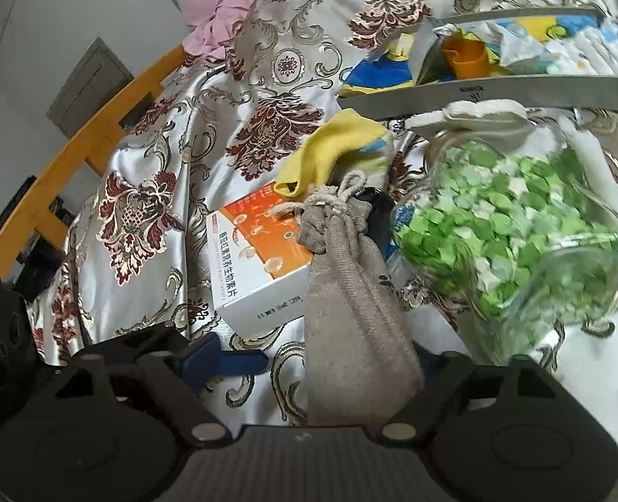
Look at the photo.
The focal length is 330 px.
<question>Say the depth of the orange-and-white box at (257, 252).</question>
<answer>23.8 centimetres</answer>
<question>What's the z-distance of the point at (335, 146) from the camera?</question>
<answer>23.5 centimetres</answer>
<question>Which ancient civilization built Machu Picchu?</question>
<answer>The Inca</answer>
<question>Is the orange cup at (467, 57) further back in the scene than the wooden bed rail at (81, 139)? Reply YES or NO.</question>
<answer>NO</answer>
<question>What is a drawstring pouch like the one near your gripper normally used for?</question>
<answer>It is normally used for holding and carrying small items.</answer>
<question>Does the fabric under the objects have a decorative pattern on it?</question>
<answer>Yes, the fabric has a decorative pattern.</answer>
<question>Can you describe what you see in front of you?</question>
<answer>I see a cluttered patterned cloth with a drawstring pouch, an orange-and-white box, a clear container of green and white pieces, and a tray of assorted items, with my black gripper at the bottom.</answer>
